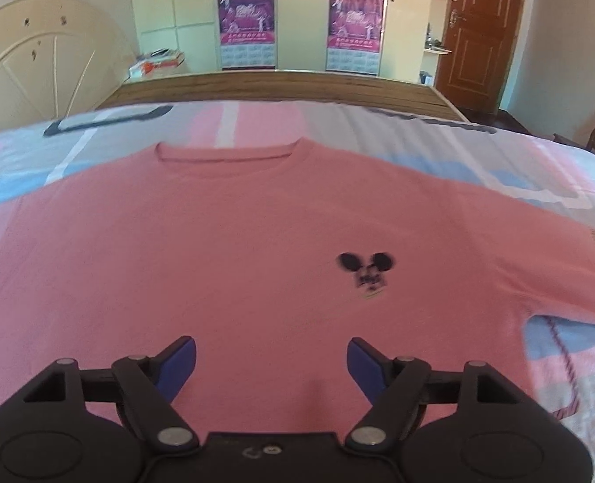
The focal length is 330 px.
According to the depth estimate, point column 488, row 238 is twenty-eight centimetres from the camera.
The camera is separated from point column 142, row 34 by one hundred eighty-three centimetres.
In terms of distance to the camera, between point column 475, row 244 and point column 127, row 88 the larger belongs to point column 127, row 88.
